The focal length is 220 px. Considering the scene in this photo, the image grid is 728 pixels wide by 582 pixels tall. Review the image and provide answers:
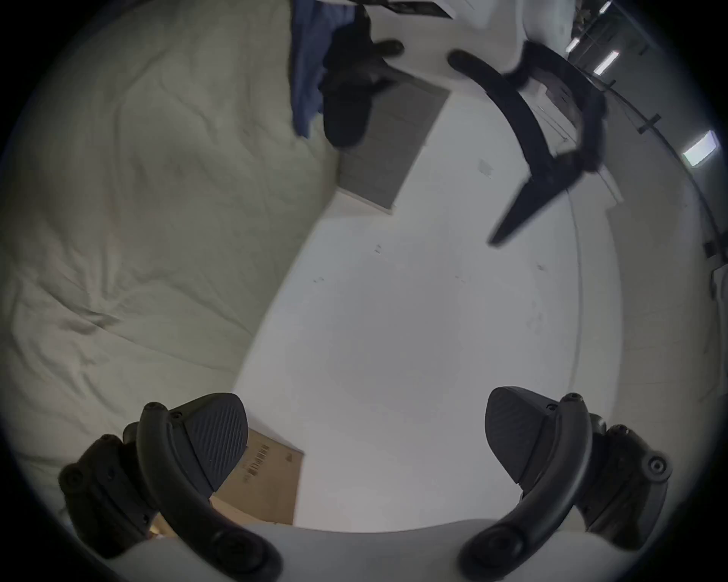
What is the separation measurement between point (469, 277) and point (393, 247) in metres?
0.57

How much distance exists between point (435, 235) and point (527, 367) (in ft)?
4.23

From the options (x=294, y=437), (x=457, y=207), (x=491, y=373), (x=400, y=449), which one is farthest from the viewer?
(x=457, y=207)

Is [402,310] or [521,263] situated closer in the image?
[402,310]

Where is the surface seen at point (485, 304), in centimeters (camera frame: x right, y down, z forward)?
(84.5, 9.2, 134.8)

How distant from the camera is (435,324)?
124.7cm

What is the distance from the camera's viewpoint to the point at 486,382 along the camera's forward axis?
1237 millimetres

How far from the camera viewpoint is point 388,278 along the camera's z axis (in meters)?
1.25

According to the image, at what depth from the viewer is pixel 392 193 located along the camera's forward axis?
43.97 inches

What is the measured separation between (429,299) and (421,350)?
314 mm

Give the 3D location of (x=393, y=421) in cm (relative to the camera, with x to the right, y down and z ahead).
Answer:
(17.3, 74.3, 108.5)

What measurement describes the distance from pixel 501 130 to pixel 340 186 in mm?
2787

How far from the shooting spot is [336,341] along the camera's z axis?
112.4 cm

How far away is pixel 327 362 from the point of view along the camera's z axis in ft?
3.59

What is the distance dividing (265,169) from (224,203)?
0.14 metres

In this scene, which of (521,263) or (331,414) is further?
(521,263)

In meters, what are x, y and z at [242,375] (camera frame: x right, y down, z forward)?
(-0.651, 0.453, 0.990)

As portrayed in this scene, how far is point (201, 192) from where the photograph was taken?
0.971 feet

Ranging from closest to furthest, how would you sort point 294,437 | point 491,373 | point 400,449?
point 294,437, point 400,449, point 491,373

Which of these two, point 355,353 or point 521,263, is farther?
point 521,263

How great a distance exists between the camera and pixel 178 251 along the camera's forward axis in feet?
1.01

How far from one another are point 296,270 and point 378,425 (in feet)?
3.24

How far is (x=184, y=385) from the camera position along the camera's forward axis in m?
0.48
